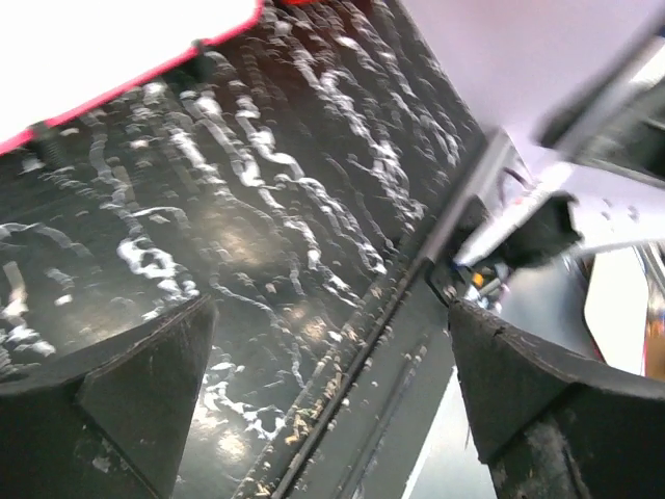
(1) What's the camera depth reading for the surface at 555,206?
Solution: Approximately 45.4 centimetres.
(2) I'd like to know how much farther the surface at 449,49 is than the surface at 132,62 from where the camera is.
Solution: Approximately 38.2 centimetres.
(3) Check which of the surface at 599,358 and the surface at 128,142 is farther from the camera.
Solution: The surface at 599,358.
